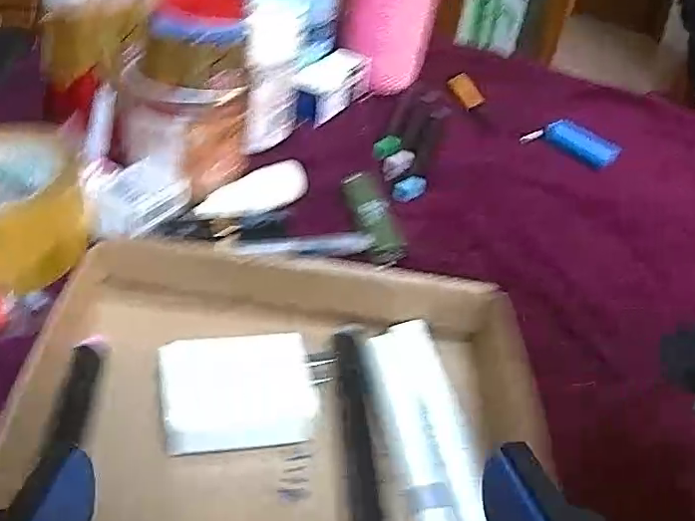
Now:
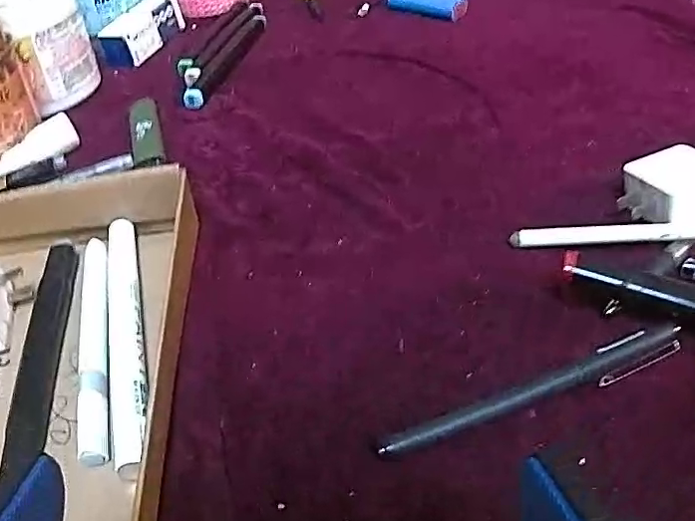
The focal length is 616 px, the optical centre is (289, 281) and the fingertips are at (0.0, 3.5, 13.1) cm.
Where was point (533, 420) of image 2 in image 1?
out of view
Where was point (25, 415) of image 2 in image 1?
out of view
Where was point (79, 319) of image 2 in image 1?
[386, 422]
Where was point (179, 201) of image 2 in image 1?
[494, 323]
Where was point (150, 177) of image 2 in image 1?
[467, 292]
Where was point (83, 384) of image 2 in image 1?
[422, 499]
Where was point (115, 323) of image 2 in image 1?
[442, 437]
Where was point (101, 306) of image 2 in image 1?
[416, 415]
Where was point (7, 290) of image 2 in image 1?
[309, 375]
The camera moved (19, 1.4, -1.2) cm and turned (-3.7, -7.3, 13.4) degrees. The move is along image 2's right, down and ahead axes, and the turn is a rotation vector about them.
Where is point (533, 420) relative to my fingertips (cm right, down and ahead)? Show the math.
Match in image 1: out of view, so can't triangulate
Depth: about 22.1 cm
Right of the camera: about 9.5 cm
Down from the camera: about 5.4 cm
Offset = (right, down, depth) - fingertips = (9.5, 5.4, 22.1) - (0.0, 3.5, 13.1) = (9.5, 1.9, 9.0) cm
If I closed now, would that point be between the fingertips? no
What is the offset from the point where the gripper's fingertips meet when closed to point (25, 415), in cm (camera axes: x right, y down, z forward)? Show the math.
Match in image 1: out of view, so can't triangulate
Depth: about 23.9 cm
Right of the camera: about -11.2 cm
Down from the camera: about 5.7 cm
Offset = (right, down, depth) - fingertips = (-11.2, 5.7, 23.9) - (0.0, 3.5, 13.1) = (-11.2, 2.2, 10.8) cm
If I closed now, would that point be between the fingertips? no
